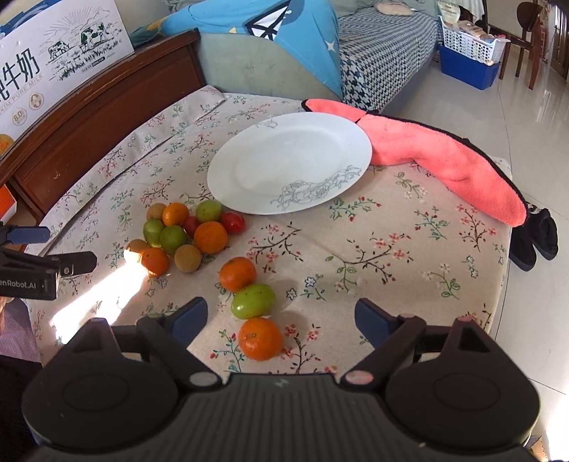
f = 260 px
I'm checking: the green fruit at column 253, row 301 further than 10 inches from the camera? nope
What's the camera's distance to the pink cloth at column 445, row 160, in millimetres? ~247 millimetres
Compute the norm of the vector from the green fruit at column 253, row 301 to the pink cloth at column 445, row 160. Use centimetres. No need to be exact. ~25 centimetres
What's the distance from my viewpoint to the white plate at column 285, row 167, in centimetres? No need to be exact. ~31 centimetres
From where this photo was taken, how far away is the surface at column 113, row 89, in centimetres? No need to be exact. ~35 centimetres
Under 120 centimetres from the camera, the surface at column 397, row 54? yep
